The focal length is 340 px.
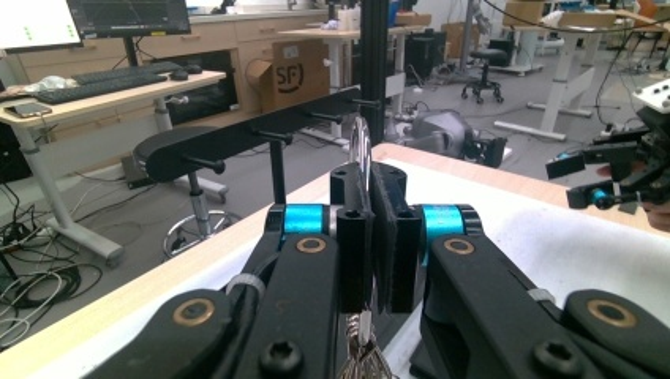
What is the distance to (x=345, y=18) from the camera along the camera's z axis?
2.15 m

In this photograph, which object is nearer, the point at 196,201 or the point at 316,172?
the point at 196,201

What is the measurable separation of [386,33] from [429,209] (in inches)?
53.40

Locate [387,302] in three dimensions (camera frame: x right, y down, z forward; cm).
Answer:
(1.3, 2.9, 8.8)

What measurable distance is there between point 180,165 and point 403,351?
0.24 metres

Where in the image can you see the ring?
(361, 146)

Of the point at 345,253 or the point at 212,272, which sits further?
the point at 212,272

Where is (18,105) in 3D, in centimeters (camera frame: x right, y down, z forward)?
(-101.6, -27.0, 109.2)

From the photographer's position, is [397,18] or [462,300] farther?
[397,18]

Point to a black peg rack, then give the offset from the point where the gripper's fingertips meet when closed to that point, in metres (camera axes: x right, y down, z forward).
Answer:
[237, 138], offset (-0.086, -0.047, 0.155)

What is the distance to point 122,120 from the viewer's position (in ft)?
5.25

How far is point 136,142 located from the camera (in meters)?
1.67

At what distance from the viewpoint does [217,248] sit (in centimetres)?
46.1

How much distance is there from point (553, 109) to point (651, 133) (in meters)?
2.36

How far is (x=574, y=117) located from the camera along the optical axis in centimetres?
270.5

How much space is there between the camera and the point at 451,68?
3816mm

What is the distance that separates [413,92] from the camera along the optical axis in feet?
11.27

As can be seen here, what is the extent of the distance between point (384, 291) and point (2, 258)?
172.5 cm

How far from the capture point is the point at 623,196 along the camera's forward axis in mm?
325
